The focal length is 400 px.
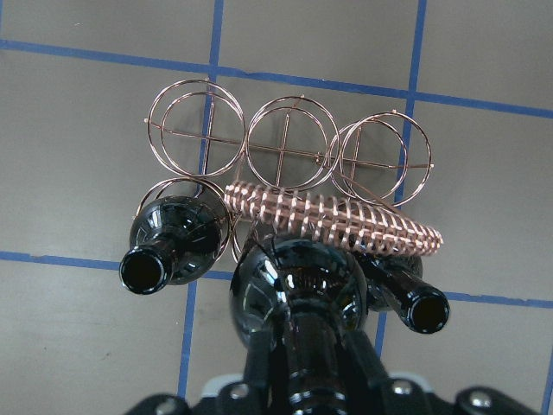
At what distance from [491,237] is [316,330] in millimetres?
428

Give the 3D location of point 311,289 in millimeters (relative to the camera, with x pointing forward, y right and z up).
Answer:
(183, 14, -39)

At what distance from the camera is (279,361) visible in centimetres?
13.2

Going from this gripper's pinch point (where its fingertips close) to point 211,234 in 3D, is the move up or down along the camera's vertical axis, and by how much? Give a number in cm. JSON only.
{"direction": "up", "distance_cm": 3.7}

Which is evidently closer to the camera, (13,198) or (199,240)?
(199,240)

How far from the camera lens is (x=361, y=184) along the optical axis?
48.0 cm

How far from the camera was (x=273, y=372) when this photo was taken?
125 millimetres

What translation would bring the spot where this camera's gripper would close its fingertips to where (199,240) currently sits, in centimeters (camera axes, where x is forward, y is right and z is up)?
(14.1, -7.3, 3.3)

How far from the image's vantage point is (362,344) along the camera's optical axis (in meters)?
0.139

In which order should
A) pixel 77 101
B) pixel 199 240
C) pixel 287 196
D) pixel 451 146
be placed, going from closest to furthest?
1. pixel 287 196
2. pixel 199 240
3. pixel 77 101
4. pixel 451 146

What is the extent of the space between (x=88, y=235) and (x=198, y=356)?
0.195 m

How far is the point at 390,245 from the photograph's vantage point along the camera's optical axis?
0.161 meters

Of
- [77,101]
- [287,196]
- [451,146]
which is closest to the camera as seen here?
[287,196]

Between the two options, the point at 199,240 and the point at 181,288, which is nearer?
the point at 199,240

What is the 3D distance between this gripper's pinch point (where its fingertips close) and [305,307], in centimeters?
2.0

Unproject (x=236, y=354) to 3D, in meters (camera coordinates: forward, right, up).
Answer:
(0.490, -0.056, -0.183)

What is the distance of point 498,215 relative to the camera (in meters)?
0.496

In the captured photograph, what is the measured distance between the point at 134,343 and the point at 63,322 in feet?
0.284

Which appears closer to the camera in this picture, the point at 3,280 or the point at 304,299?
the point at 304,299

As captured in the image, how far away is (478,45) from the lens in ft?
1.557

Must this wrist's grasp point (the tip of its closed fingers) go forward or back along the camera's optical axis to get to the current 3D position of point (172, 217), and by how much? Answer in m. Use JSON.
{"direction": "forward", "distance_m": 0.140}

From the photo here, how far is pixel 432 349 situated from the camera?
19.98 inches

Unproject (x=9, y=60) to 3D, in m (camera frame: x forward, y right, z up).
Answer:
(0.441, -0.303, 0.160)

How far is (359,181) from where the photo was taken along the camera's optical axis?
481 mm

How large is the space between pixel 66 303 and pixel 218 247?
0.263 meters

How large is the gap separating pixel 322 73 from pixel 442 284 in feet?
0.979

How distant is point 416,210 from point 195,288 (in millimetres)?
285
